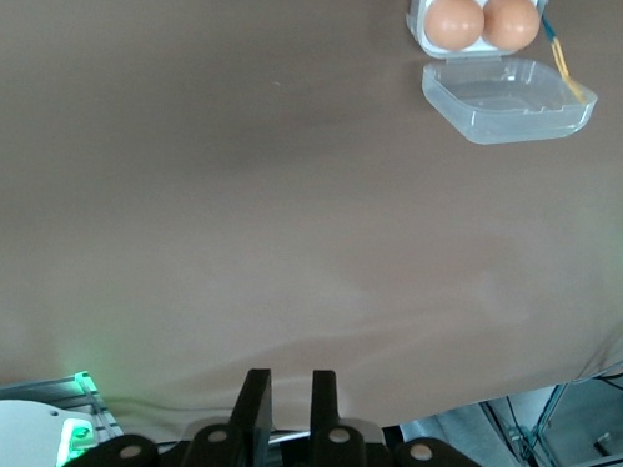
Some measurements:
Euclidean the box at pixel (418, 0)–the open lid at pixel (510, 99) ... 10 centimetres
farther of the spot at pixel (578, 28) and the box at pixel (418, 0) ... the spot at pixel (578, 28)
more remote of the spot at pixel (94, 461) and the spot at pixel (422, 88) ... the spot at pixel (422, 88)
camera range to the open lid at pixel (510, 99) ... 36 centimetres
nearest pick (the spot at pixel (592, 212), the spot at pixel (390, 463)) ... the spot at pixel (390, 463)
